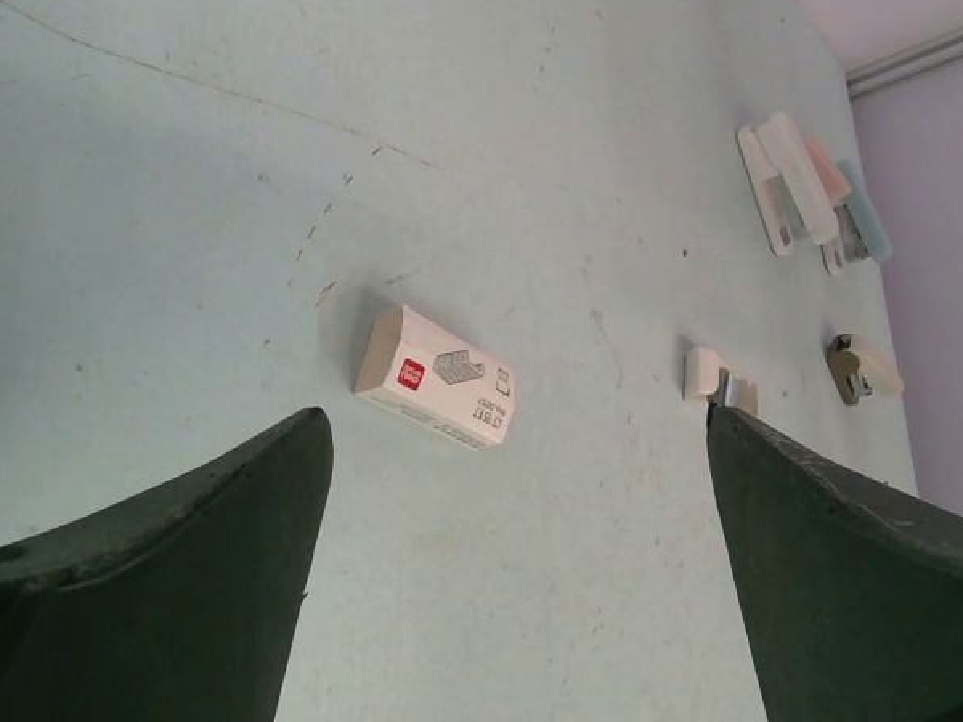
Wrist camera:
how much to nudge the hand left or right for the small white printed cardboard box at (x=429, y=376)
Left 2.9 centimeters.
What is the projected distance from the fingertips to the small white printed cardboard box along the approach direction?
5.2 centimeters.
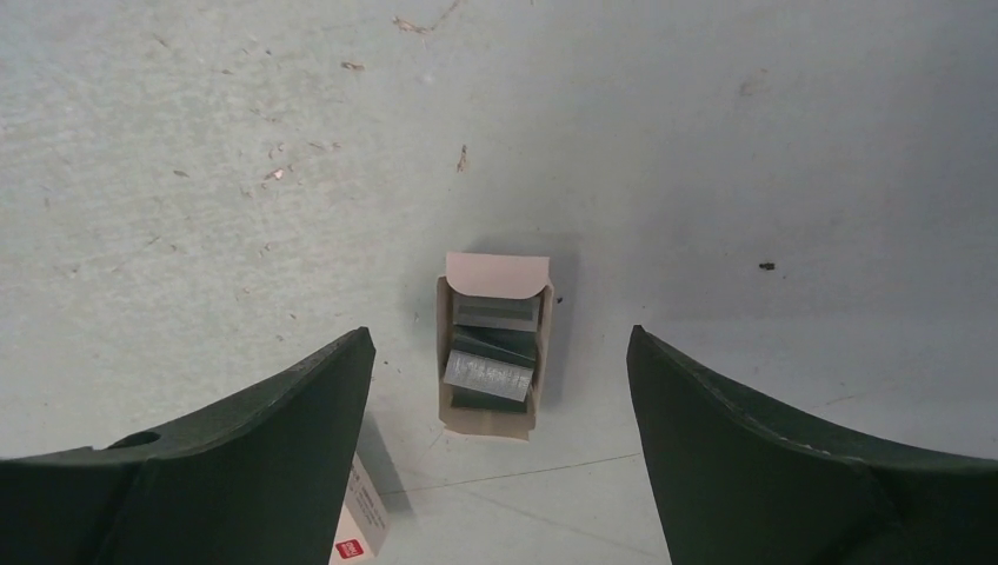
how much to nudge the hand left or right for the box at (x=511, y=277)
Right 0.4 centimeters.
What is the projected distance from the fingertips to the box at (x=511, y=277) along the approach direction?
0.8 centimeters.
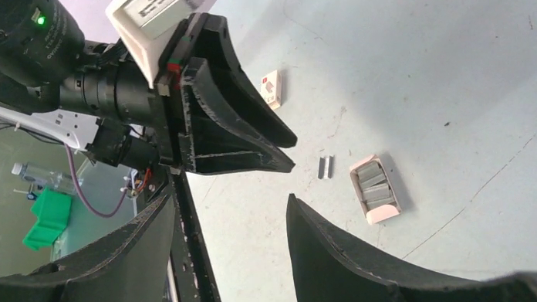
how much to nudge the hand left or right for the small white box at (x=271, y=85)
Right 5.8 centimeters.
What is the projected distance from the fingertips to the small white box along the approach direction?
30.8 centimeters.
